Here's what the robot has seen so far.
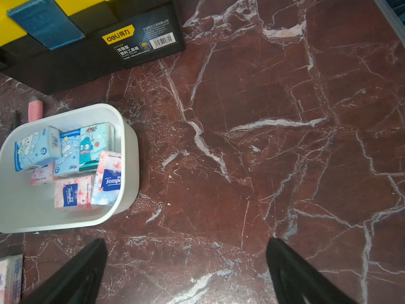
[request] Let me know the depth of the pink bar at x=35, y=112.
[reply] 0.334 m
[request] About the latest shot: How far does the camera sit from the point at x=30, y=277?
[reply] 0.275 m
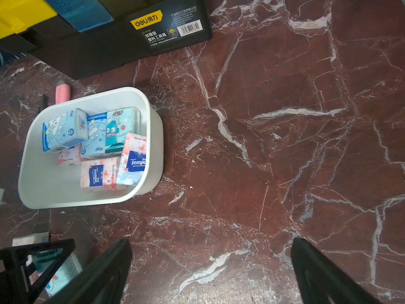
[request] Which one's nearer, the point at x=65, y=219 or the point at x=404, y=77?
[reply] the point at x=404, y=77
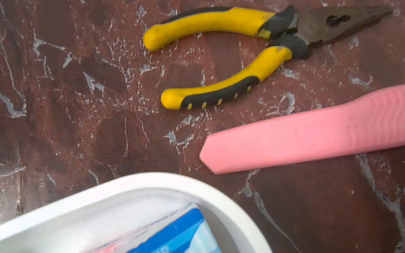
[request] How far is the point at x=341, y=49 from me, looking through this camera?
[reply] 0.205 m
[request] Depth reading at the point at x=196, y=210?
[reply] 0.113 m
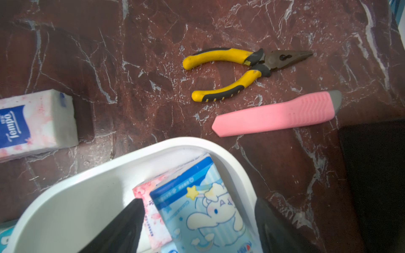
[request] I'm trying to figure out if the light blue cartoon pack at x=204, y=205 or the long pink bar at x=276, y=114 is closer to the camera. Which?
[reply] the light blue cartoon pack
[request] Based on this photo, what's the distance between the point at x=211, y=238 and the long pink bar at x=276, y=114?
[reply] 0.133 m
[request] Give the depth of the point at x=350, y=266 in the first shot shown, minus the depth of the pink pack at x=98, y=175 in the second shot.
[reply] -0.075 m
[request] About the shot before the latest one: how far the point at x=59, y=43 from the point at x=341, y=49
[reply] 0.187 m
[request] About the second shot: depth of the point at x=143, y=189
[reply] 0.250 m
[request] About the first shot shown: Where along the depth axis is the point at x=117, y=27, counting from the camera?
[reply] 0.243 m
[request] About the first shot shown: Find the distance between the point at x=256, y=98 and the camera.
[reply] 0.281 m
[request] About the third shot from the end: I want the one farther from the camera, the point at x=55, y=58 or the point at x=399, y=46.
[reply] the point at x=55, y=58
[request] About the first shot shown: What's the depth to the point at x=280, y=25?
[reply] 0.302 m
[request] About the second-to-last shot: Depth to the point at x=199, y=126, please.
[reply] 0.179 m
